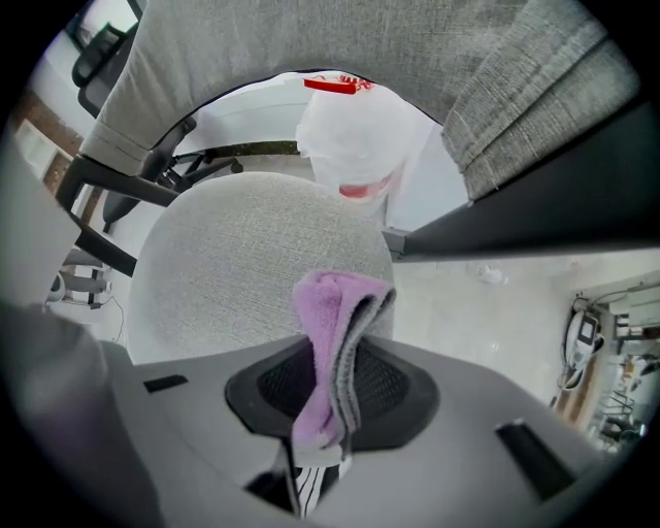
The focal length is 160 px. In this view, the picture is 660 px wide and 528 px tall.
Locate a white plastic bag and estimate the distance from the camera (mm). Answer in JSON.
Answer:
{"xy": [356, 143], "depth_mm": 294}

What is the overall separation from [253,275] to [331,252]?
0.084 metres

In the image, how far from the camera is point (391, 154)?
0.330 metres

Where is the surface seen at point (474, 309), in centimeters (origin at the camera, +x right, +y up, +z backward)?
(60.2, -21.9, -51.3)

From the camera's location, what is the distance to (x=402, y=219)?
1.838ft

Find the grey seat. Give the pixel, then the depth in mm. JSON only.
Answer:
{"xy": [237, 269], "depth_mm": 150}

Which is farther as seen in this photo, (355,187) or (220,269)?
(355,187)

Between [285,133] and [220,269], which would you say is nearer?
[220,269]

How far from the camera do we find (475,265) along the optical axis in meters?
0.553

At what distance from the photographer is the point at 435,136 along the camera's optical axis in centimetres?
23.5

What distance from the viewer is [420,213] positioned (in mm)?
511

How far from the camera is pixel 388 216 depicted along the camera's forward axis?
602mm

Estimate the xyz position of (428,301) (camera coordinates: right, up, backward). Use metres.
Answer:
(0.367, -0.167, -0.541)

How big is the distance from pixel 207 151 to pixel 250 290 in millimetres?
1302

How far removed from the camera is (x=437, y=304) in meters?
0.534

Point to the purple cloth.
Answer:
(327,308)

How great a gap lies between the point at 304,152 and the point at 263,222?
281 millimetres

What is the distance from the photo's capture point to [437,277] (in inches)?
22.00

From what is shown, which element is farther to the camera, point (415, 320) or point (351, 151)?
point (415, 320)

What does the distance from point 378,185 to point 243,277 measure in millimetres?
414
